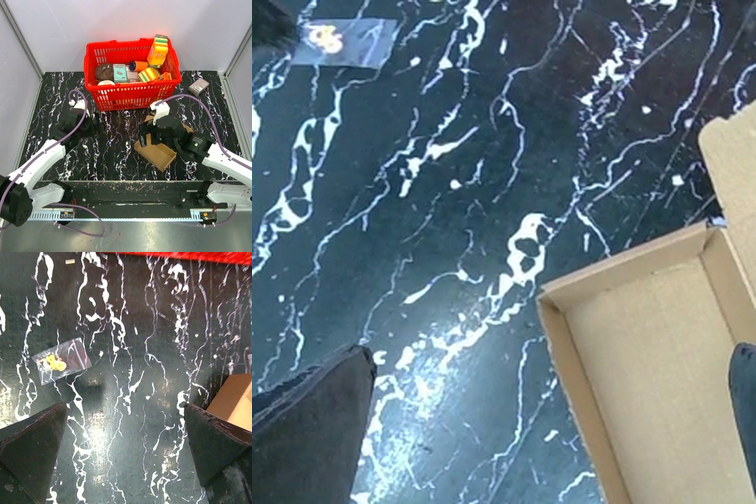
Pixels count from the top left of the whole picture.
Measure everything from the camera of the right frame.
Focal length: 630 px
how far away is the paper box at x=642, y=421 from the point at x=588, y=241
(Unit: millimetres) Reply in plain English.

~108 mm

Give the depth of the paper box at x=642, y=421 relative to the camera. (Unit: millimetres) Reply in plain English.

About 342 mm from the camera.

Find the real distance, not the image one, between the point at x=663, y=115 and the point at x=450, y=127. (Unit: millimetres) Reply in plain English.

The distance is about 134 mm.

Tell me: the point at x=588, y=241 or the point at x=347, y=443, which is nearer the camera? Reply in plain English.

Closer: the point at x=347, y=443

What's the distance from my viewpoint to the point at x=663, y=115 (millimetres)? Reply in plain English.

377 mm, roughly.

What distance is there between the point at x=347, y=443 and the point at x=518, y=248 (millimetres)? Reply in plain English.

Somewhere around 257 mm.

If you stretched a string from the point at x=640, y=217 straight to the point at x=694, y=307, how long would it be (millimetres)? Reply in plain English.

About 61 mm apart.

